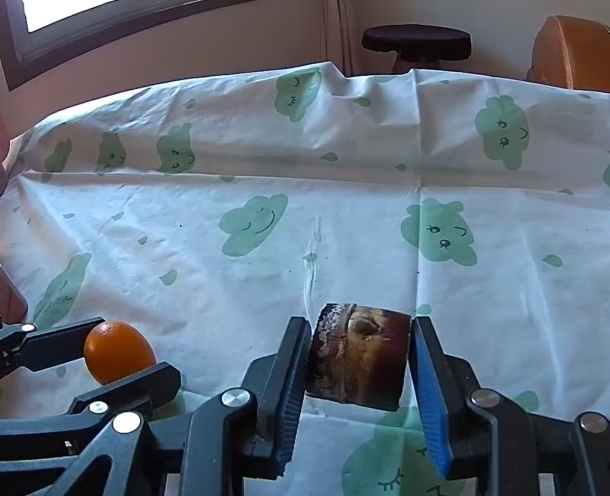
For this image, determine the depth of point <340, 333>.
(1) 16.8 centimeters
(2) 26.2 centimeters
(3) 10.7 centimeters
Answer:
3
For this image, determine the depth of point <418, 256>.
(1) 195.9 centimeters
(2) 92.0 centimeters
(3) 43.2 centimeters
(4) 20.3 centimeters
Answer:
4
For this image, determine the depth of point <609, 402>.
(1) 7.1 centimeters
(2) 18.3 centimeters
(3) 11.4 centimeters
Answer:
3
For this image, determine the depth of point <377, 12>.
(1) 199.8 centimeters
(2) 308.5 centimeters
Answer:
1
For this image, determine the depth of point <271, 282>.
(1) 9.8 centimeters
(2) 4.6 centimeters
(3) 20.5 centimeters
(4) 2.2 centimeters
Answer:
3
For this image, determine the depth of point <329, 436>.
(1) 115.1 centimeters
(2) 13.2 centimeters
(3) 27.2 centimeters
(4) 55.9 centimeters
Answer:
2
